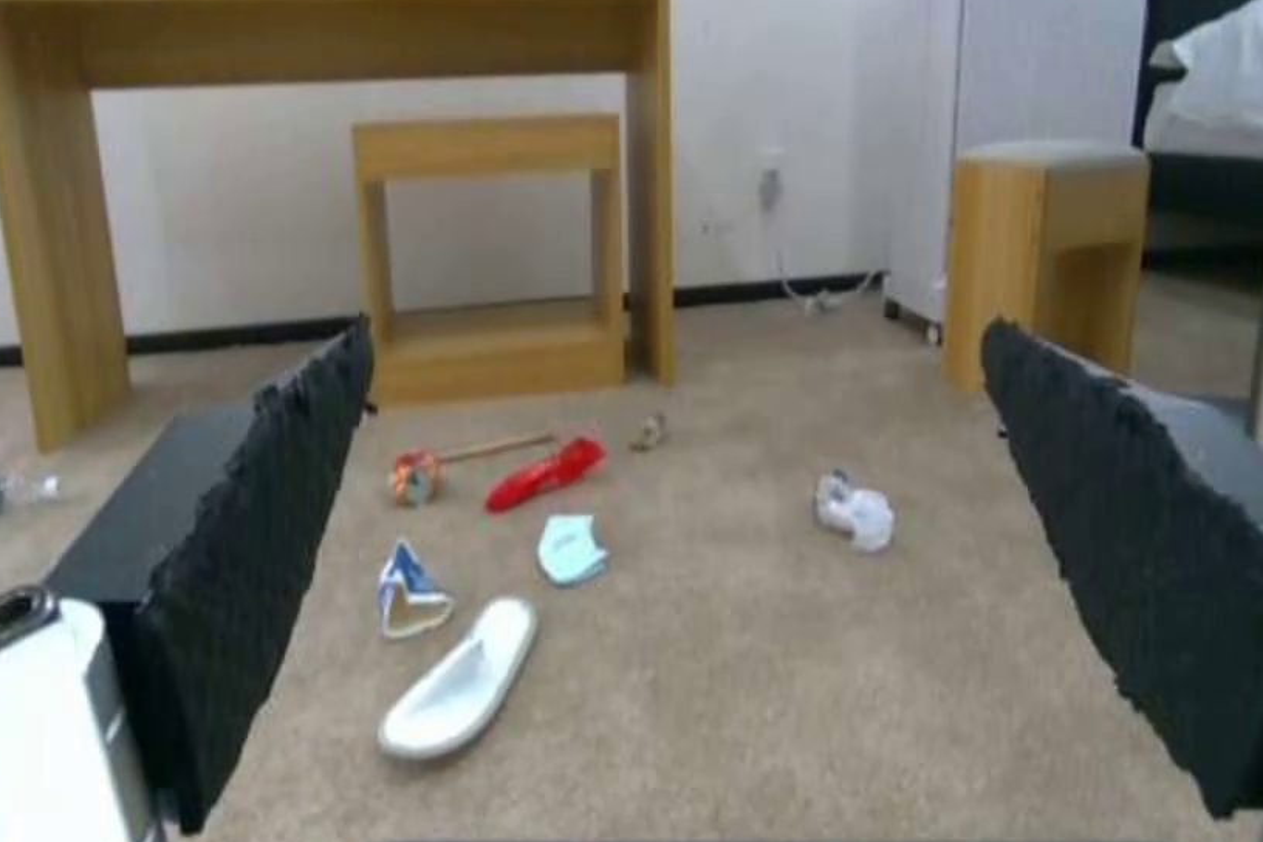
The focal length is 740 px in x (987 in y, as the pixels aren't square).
Please tell me how long the slipper located at (451, 705) is. Use centimeters. Tell me briefly. About 23.0 centimeters, I think.
Work out how far the slipper located at (451, 705) is from the camera's viewpoint. Use centimeters. Answer in a sentence. The depth is 81.0 centimeters.
